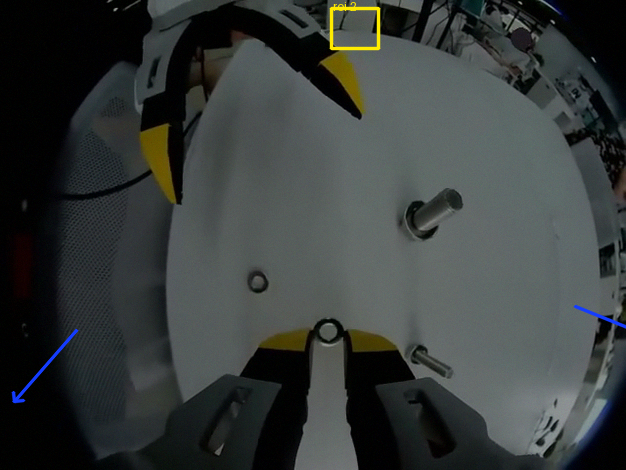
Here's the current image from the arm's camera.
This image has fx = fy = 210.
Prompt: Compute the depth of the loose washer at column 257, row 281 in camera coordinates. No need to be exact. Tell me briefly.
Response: 17cm from the camera.

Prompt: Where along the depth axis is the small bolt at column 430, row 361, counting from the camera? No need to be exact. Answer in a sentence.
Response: The depth is 12cm.

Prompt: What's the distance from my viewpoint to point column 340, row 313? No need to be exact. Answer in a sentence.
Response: It's roughly 16cm from the lens.

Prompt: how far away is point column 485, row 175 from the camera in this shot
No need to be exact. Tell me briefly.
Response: About 20cm.

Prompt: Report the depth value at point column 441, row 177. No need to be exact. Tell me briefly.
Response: Looks like 19cm.

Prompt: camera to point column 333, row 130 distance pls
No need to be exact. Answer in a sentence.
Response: I'd estimate 20cm.

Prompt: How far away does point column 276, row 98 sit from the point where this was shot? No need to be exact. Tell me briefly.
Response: 22cm.

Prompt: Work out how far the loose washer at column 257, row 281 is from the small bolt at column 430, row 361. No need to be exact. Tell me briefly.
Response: Somewhere around 16cm.

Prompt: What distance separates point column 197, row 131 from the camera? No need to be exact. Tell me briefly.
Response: 21cm.

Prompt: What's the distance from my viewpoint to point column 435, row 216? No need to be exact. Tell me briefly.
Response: Approximately 13cm.

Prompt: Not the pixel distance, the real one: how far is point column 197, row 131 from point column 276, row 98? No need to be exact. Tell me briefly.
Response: approx 11cm

